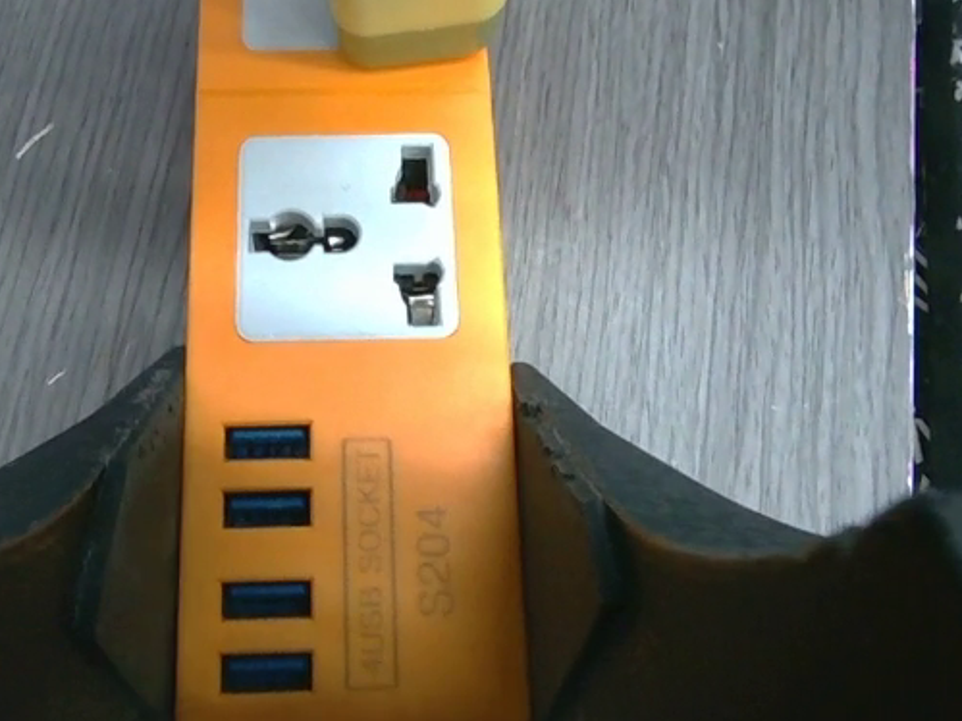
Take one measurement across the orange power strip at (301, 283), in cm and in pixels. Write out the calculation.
Physical size ≈ 4.7 cm
Edge pixels: (189, 283), (504, 283)
Apparent size = 504 − 189 = 315 px
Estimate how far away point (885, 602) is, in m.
0.043
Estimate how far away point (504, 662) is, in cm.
11.0
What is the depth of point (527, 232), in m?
0.162
